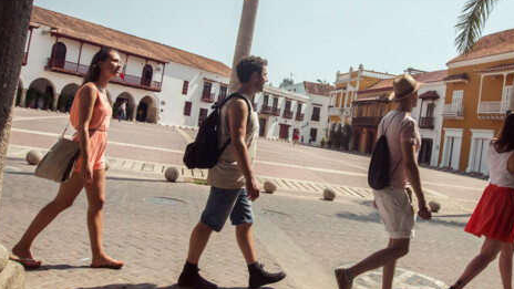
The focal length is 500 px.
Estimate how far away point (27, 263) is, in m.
3.23
